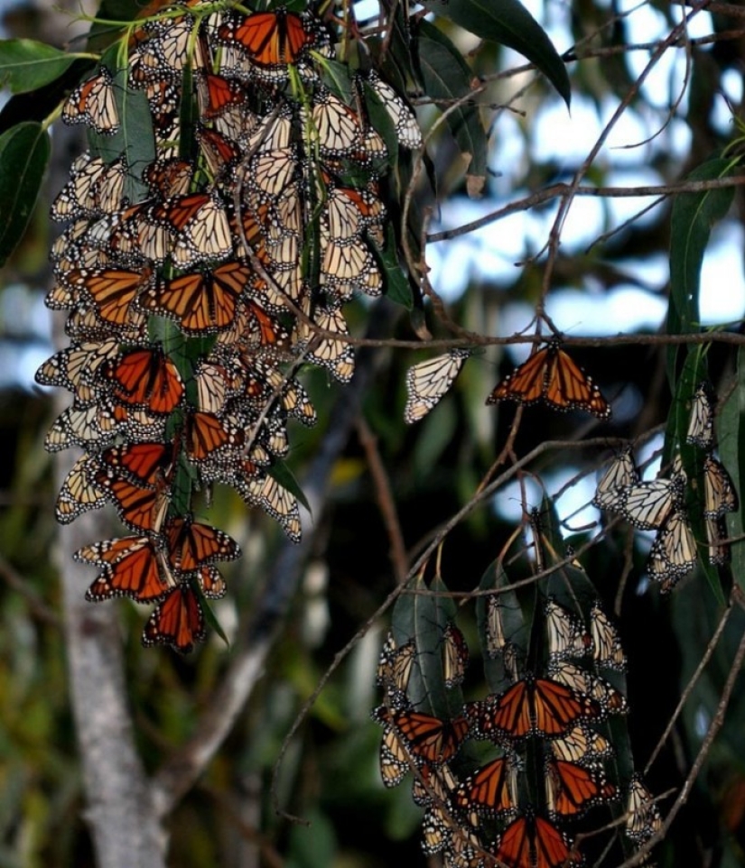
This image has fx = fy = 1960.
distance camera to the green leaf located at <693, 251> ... 1.55 m.
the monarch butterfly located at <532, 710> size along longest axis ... 0.09 m.
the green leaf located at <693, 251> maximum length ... 0.18 m.
